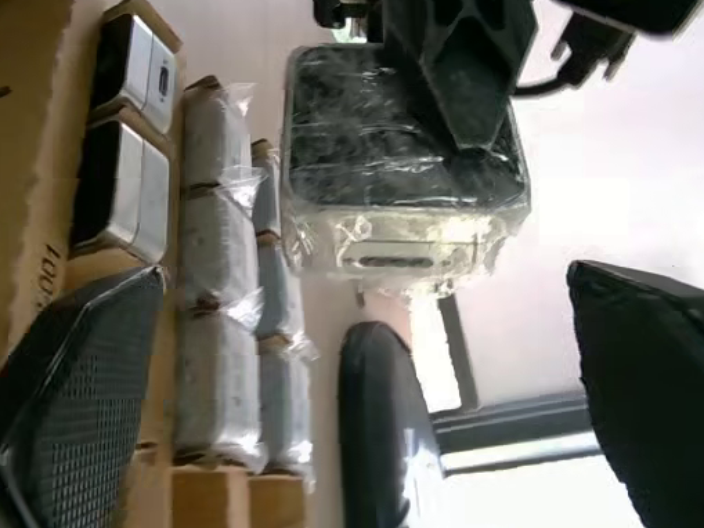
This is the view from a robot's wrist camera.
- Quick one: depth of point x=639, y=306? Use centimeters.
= 8.0
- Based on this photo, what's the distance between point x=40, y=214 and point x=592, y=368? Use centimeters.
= 11.6
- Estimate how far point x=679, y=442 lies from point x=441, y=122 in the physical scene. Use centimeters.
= 6.0
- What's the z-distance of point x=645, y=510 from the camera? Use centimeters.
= 8.0
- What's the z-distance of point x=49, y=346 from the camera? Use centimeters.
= 6.4
